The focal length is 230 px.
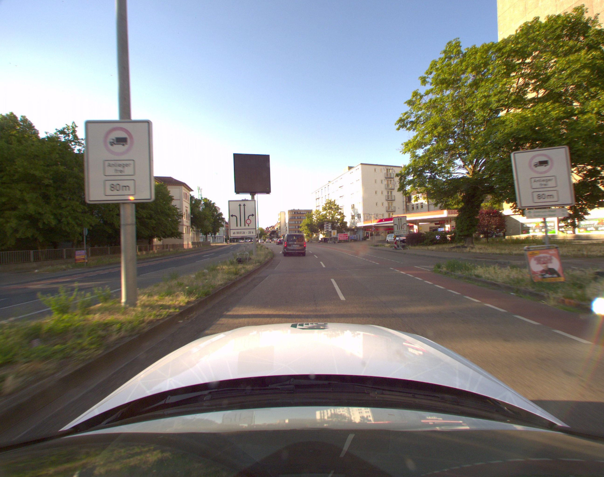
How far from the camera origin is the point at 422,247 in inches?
871

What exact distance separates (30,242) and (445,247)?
35374mm

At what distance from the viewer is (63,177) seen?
2046 cm

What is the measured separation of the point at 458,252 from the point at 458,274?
10477mm

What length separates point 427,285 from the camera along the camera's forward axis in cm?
696

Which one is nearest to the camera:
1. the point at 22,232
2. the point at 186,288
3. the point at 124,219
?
the point at 186,288

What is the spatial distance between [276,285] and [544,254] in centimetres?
1605

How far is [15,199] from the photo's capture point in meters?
15.9

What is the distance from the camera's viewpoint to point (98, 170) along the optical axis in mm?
4455

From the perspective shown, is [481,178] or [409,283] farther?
[481,178]

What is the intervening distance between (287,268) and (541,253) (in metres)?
15.2

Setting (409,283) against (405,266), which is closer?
(409,283)

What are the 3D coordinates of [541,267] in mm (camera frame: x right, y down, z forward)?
(10865, 1360, 10439)

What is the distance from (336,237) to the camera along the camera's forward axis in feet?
193

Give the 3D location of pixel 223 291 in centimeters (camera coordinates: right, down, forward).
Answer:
(-231, 151, 630)

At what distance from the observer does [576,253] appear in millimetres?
12462

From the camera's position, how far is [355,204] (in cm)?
5689

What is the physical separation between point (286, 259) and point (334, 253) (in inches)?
262

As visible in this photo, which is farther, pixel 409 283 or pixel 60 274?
pixel 60 274

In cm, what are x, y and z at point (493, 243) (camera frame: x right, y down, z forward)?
(1763, 57, 2129)

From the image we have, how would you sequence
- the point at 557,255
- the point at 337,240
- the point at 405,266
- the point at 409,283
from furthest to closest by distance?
the point at 337,240 → the point at 557,255 → the point at 405,266 → the point at 409,283

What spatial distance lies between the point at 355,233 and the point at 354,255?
40300mm

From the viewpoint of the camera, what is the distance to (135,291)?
6.98 metres
